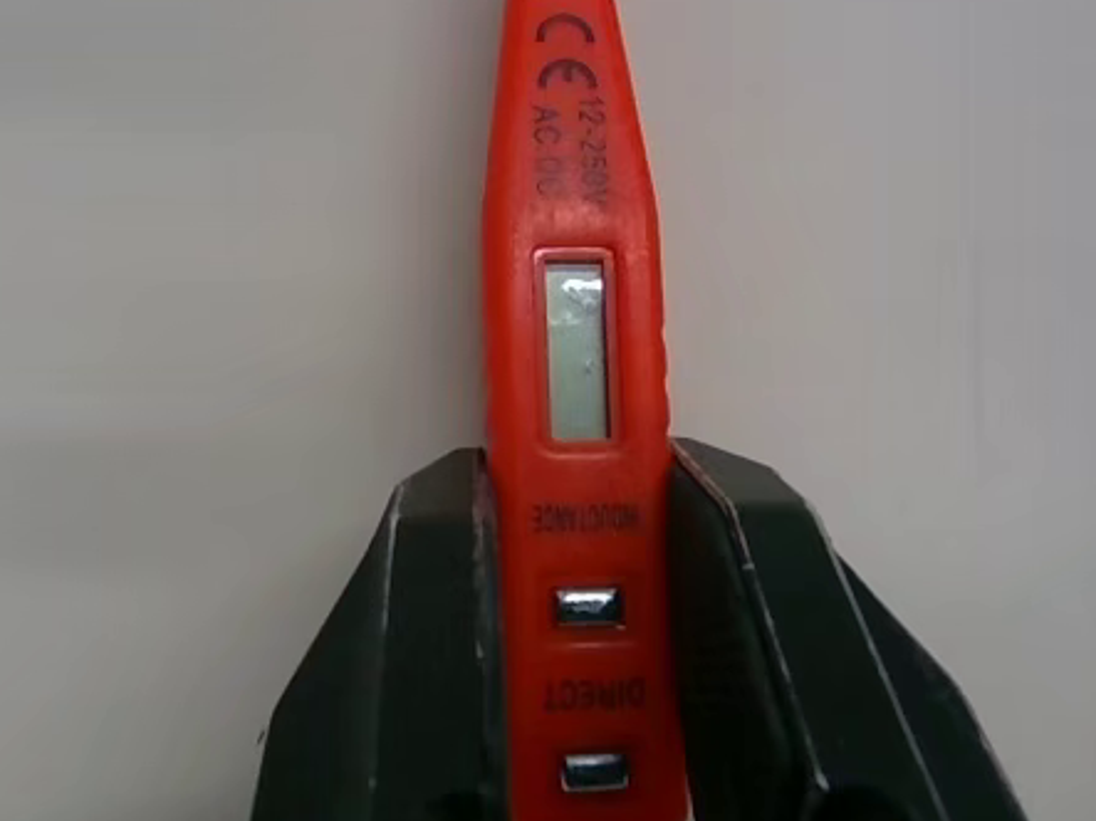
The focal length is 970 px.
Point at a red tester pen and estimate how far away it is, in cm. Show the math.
Pixel: (577, 337)
Endpoints: (488, 352), (661, 343)
Size in the image = √((661 − 488)² + (352 − 343)²) = 173 px
Real size ≈ 1.6 cm
Distance from the camera = focal length × real size / size in the image = 970 × 1.6 / 173 = 9.0 cm
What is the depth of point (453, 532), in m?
0.074
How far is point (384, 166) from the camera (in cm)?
10.7
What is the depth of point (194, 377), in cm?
10.5
